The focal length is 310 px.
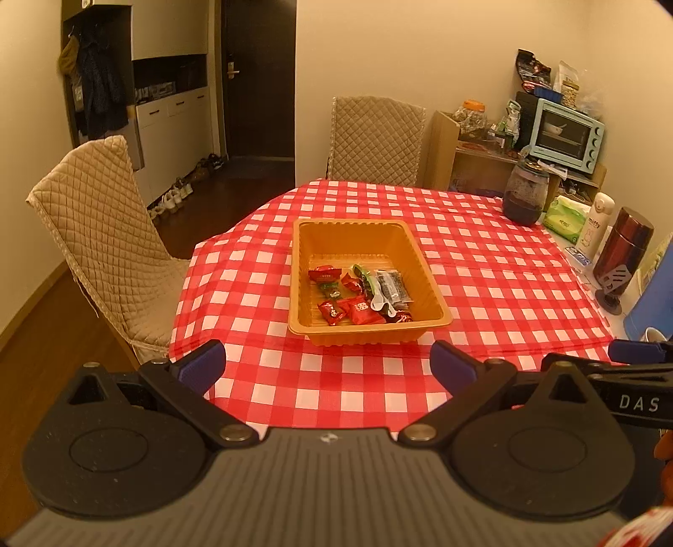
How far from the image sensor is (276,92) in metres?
2.83

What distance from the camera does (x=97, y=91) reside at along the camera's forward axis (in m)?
1.40

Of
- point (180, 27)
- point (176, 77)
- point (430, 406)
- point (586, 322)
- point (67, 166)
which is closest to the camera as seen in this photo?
point (430, 406)

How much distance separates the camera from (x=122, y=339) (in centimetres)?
82.7

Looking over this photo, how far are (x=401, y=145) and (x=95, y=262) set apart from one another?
4.284 ft

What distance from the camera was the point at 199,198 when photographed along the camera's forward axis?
249.0 centimetres

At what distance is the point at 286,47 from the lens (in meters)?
2.54

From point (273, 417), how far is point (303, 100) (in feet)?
5.07

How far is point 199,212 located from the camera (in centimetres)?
230.1

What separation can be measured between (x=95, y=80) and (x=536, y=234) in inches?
97.12

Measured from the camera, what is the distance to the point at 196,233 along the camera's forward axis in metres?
2.06

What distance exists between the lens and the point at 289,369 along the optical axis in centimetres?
39.4

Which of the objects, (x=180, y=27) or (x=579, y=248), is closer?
(x=579, y=248)

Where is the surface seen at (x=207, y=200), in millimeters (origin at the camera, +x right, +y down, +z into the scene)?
(-1013, -543, 2463)

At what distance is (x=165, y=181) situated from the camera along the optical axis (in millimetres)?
2332

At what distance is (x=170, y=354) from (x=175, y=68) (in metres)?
2.86

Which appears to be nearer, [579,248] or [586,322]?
[586,322]

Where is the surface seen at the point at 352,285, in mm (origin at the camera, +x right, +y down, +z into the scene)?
(39, 32, 502)

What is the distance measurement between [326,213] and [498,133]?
3.372 ft

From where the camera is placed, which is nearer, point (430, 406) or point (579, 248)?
point (430, 406)

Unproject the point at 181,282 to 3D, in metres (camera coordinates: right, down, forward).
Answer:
(-0.513, 0.059, 1.017)

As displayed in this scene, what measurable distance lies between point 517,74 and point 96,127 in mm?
2610

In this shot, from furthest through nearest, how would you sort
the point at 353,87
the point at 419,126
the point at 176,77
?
1. the point at 176,77
2. the point at 353,87
3. the point at 419,126
